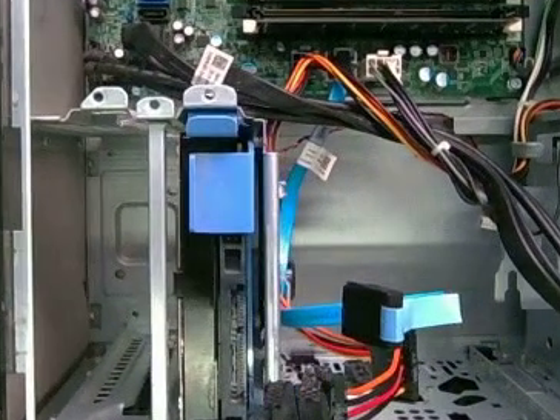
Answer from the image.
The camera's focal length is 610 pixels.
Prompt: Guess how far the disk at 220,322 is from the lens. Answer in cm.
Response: Roughly 20.6 centimetres

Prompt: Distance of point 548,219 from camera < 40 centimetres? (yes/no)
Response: Yes

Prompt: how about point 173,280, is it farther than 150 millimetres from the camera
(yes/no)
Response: Yes

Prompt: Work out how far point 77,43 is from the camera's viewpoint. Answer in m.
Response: Roughly 0.317 metres

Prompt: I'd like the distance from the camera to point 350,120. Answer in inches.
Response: Roughly 11.1 inches

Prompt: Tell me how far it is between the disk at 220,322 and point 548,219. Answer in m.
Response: Roughly 0.153 metres

